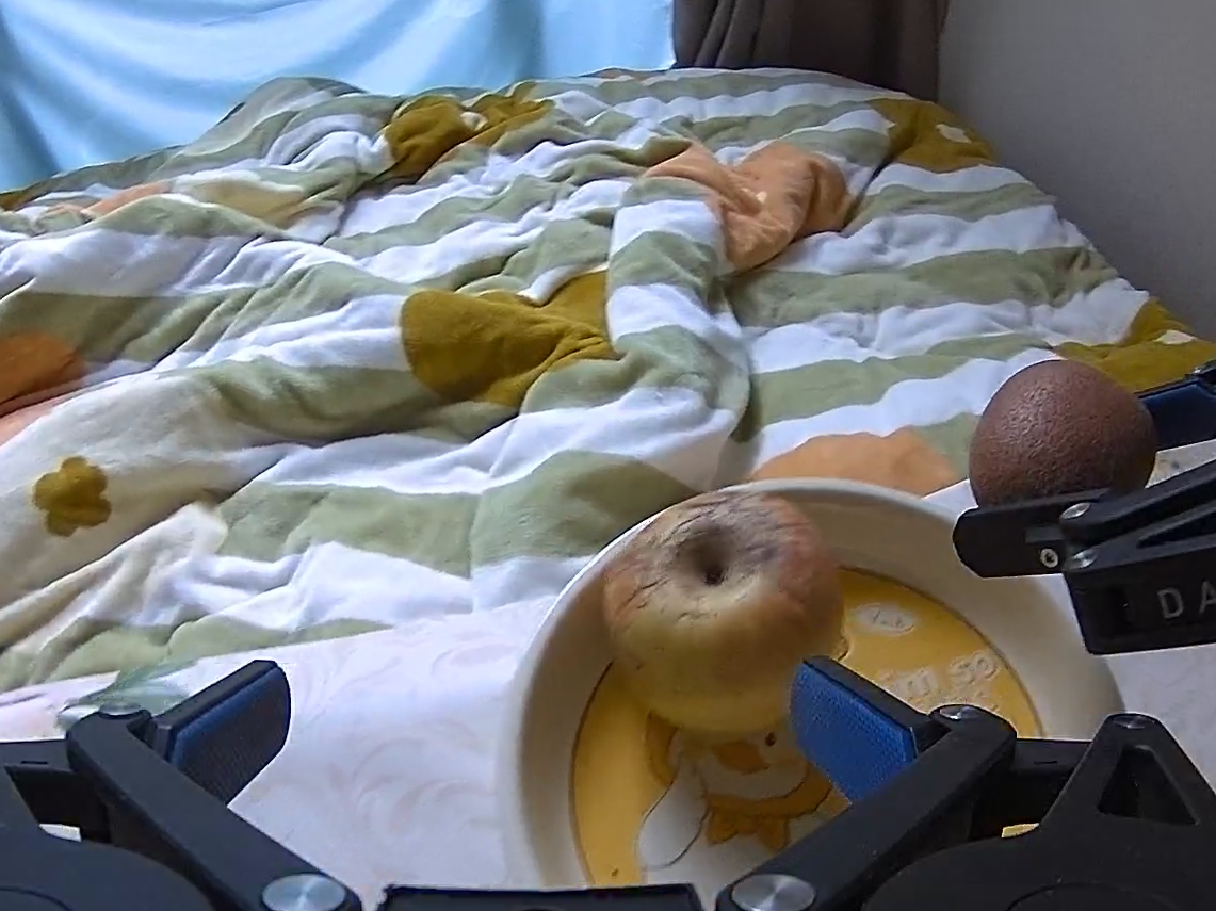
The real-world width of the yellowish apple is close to 7 centimeters.
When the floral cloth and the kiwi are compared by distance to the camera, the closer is the kiwi.
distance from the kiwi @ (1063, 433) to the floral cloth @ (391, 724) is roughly 22 centimeters
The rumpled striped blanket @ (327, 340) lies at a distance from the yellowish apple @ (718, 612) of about 50 centimeters.
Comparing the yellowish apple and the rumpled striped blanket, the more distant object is the rumpled striped blanket.
